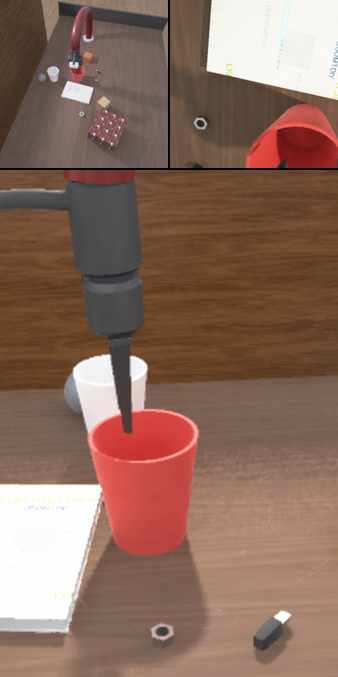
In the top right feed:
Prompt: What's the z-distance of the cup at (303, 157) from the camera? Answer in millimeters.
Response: 252 mm

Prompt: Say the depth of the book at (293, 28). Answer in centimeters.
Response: 24 cm

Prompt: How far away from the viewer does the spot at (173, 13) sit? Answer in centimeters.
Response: 29 cm

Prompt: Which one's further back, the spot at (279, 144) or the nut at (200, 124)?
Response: the nut at (200, 124)

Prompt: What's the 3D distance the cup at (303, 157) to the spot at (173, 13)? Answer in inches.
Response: 9 in

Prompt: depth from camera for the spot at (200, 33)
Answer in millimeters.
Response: 284 mm

